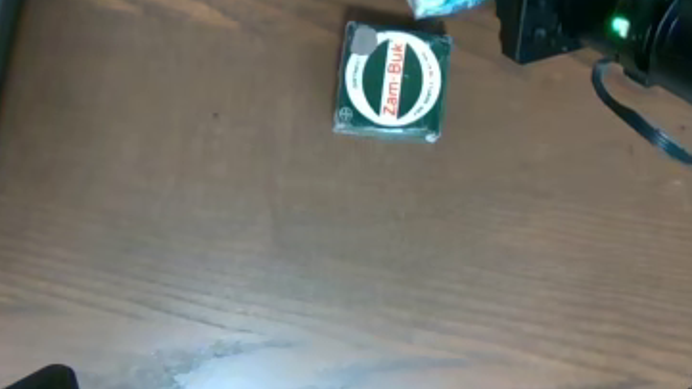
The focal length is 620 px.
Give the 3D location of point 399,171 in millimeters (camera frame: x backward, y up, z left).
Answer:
(-382, 14, -33)

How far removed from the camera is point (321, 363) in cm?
37.4

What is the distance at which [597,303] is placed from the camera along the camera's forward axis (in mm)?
383

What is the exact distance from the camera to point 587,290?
38.3 centimetres

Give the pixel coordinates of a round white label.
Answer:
(393,83)

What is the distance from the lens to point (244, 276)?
375mm

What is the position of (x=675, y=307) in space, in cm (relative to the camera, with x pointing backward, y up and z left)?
(-38.4, -7.2, -21.0)

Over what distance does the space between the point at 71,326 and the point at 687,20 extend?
0.354 metres

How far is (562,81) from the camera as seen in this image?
38.9cm

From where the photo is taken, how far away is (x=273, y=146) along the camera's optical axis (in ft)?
1.245

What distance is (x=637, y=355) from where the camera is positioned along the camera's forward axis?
382 millimetres

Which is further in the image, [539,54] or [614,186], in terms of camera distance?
[614,186]

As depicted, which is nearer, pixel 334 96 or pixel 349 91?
pixel 349 91

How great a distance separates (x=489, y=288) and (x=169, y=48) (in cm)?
24.3

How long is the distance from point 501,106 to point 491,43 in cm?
4.1

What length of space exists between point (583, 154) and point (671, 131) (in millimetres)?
62

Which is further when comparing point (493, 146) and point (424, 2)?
point (493, 146)

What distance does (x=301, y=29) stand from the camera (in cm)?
38.4
